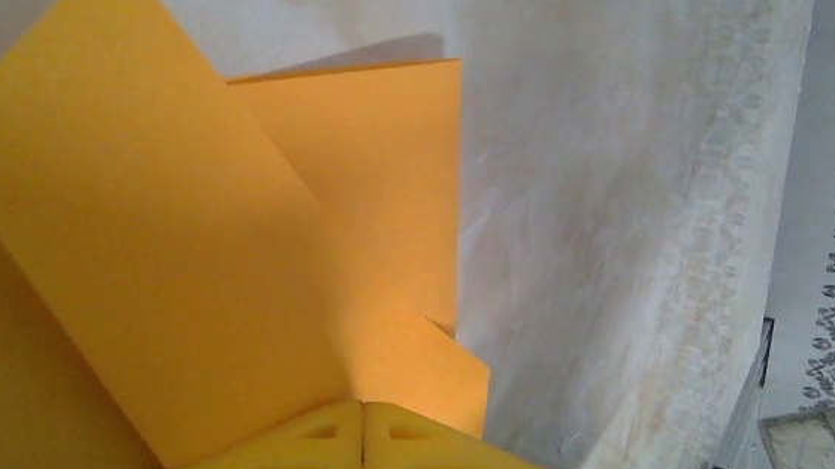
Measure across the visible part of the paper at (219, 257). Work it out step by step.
Real size ~ 3.3 cm
Endpoints: (94, 368), (302, 184)
Size in the image = sqrt((302 - 94)**2 + (368 - 184)**2) = 278 px
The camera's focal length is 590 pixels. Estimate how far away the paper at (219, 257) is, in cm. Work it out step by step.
Depth = focal length * real size / size in the image = 590 * 3.3 / 278 = 7.0 cm
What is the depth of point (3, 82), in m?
0.051
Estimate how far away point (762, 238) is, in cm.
44.0
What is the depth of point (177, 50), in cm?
6.2
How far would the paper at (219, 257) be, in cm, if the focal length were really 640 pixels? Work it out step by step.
Depth = focal length * real size / size in the image = 640 * 3.3 / 278 = 7.6 cm
